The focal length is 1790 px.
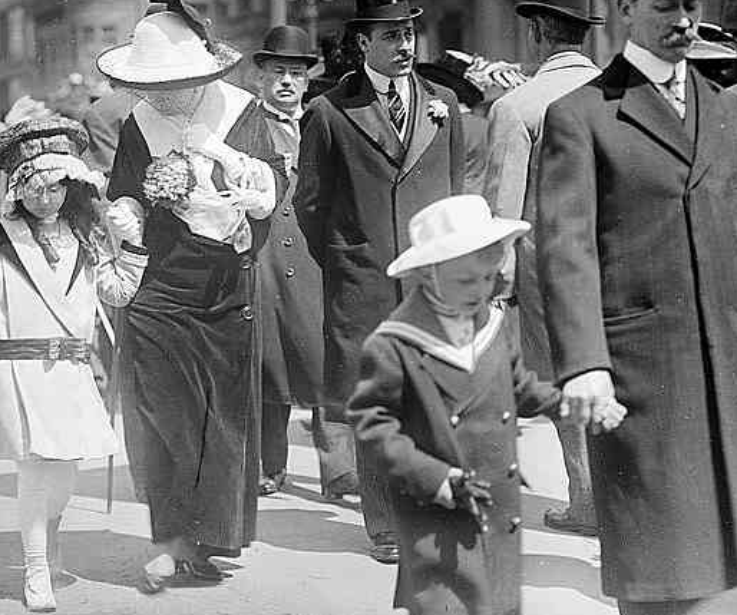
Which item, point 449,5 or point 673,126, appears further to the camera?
point 449,5

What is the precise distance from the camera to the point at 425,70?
7224 mm

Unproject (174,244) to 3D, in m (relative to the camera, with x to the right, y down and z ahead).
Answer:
(-0.60, -0.20, 5.56)

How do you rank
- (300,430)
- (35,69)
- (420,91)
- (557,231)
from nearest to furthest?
(557,231) → (420,91) → (35,69) → (300,430)

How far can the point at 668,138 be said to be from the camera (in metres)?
3.95

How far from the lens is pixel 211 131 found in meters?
5.59

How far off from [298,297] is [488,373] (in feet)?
11.4

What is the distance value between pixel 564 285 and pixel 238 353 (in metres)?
1.96

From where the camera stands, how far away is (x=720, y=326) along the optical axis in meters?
3.97

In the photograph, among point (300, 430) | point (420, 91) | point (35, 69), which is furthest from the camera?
point (300, 430)

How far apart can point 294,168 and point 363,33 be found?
71.0 inches

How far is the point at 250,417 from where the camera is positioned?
570 centimetres

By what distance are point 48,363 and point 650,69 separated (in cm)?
218

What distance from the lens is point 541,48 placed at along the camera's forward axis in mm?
6049

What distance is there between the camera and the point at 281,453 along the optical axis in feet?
24.1

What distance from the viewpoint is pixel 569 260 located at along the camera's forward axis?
12.8 feet

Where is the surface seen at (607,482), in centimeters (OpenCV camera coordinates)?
(53, 39, 401)

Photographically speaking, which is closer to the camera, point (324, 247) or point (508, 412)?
point (508, 412)

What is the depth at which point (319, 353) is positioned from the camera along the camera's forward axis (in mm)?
7398

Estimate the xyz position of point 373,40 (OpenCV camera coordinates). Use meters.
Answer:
(0.02, -0.84, 5.66)

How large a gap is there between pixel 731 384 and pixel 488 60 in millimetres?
4187

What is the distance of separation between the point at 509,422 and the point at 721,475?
479mm

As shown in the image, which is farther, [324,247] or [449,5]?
[449,5]
